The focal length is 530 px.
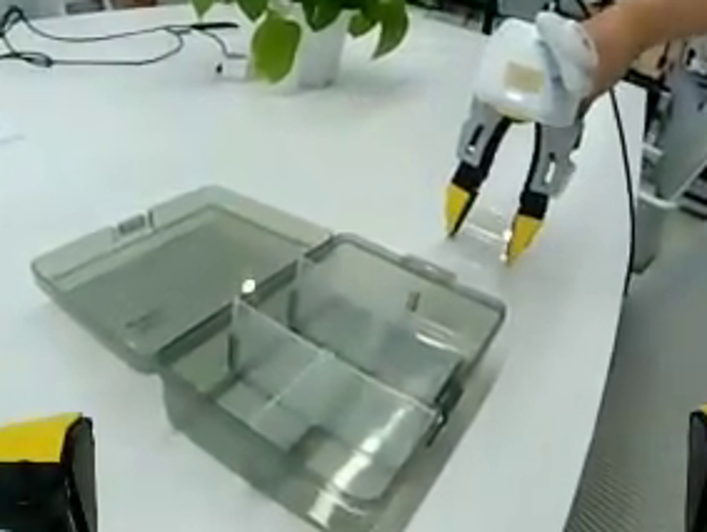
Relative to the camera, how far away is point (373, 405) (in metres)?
0.276

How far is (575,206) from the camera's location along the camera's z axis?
55.2 centimetres

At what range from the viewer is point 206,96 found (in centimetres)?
63.5

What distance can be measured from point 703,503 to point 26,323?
321mm

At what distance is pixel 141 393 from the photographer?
25.3cm

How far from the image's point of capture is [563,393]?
30.3cm

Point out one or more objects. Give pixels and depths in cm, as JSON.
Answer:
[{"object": "box", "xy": [328, 380], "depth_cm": 28.3}]

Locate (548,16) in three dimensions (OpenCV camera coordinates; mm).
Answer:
(122, -154, 285)

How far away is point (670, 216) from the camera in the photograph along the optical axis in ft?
3.746

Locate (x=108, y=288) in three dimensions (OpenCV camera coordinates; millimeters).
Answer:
(-138, 16, 274)

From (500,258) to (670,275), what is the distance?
14.4 centimetres

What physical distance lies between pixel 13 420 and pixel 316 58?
63.0cm

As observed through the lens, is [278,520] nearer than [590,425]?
Yes

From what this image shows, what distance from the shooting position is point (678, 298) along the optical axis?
332mm

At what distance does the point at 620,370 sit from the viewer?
330 mm

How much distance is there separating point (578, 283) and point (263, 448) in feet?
1.041

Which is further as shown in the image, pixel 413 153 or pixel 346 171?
pixel 413 153

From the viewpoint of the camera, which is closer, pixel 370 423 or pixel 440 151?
pixel 370 423
